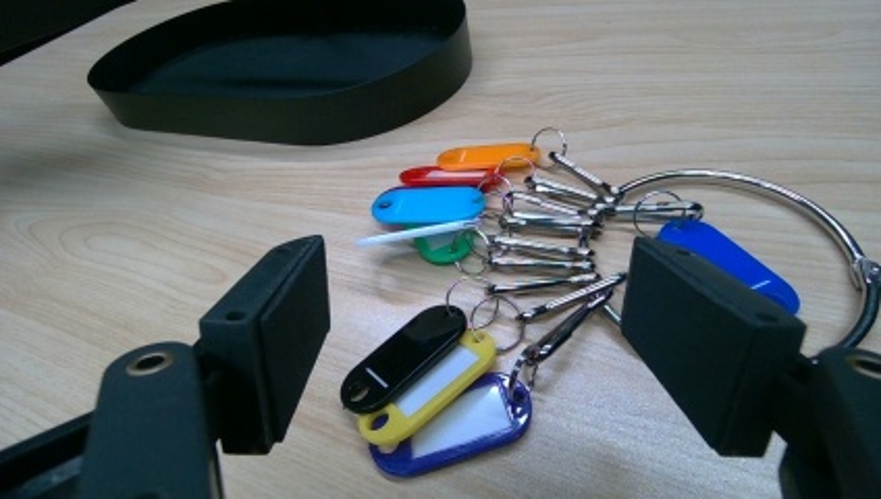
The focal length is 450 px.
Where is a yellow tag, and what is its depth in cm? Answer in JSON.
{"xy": [466, 362], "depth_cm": 13.7}
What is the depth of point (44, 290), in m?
0.210
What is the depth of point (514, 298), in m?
0.157
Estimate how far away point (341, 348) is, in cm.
15.6
